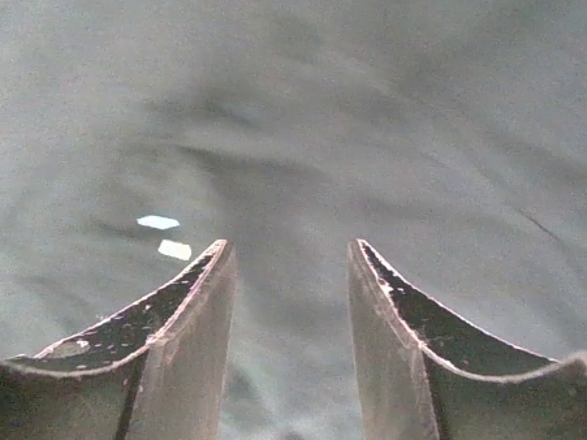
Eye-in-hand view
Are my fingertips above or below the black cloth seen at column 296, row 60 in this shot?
below

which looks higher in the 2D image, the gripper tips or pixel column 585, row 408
the gripper tips

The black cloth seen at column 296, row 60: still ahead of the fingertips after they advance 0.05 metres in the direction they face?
yep

